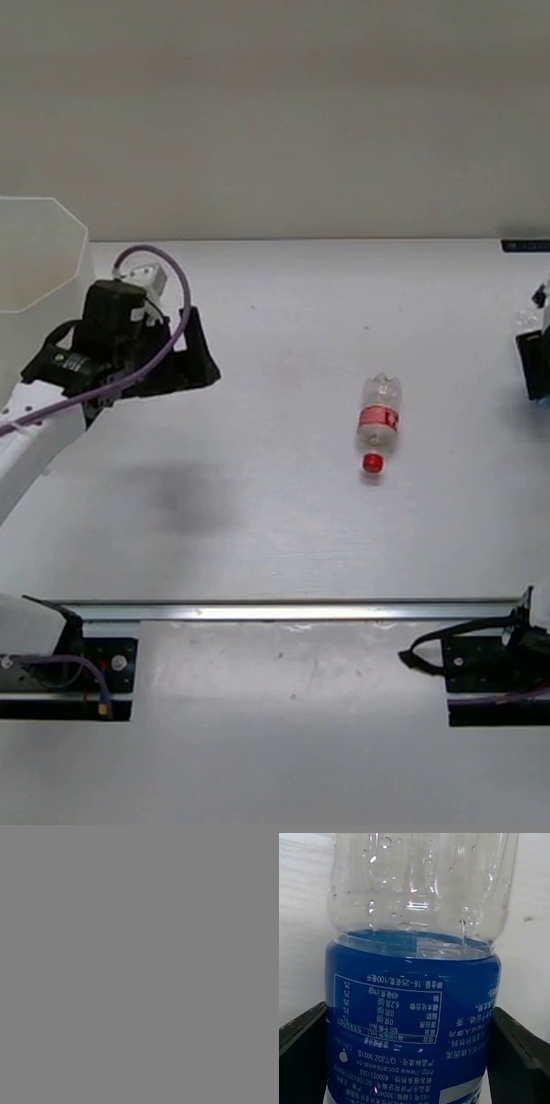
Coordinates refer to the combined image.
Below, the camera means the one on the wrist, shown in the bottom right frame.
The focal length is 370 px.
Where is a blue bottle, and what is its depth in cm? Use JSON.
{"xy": [420, 856], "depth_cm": 16.9}
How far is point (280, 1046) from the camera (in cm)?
9.9
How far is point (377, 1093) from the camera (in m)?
0.116
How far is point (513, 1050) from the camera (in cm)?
10.1
